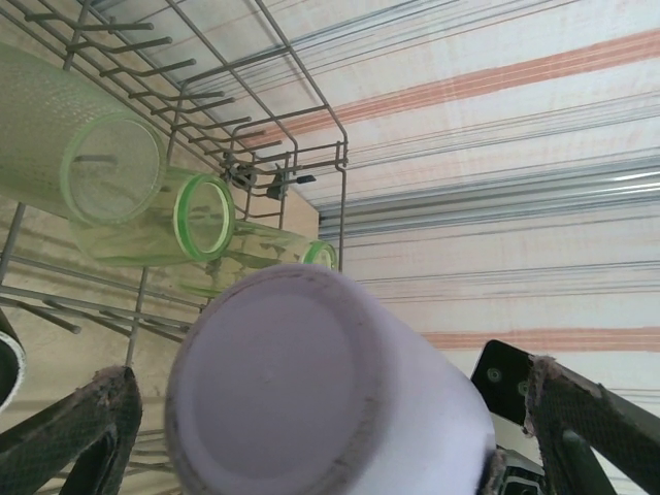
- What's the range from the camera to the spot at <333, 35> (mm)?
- Approx. 428 millimetres
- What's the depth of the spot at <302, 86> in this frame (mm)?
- Approx. 500 millimetres
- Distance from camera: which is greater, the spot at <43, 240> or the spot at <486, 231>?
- The spot at <486, 231>
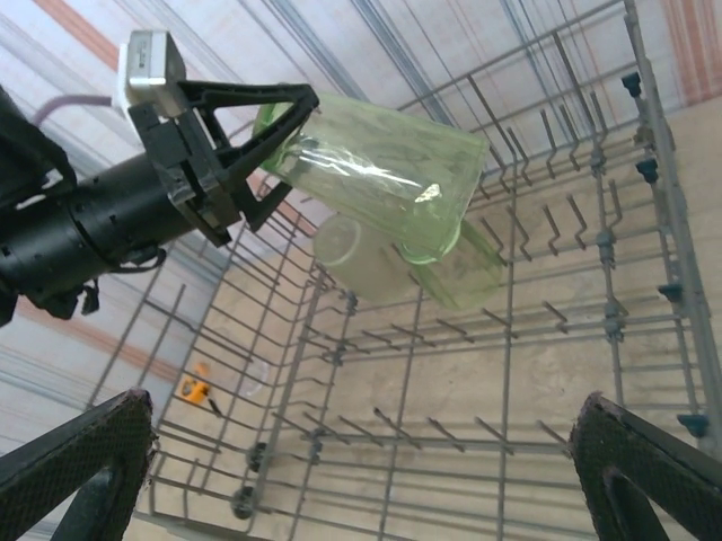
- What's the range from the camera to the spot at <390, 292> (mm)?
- Approx. 507 millimetres
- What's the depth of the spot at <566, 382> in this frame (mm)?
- Approx. 390 millimetres
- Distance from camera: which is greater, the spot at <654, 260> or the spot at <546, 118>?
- The spot at <546, 118>
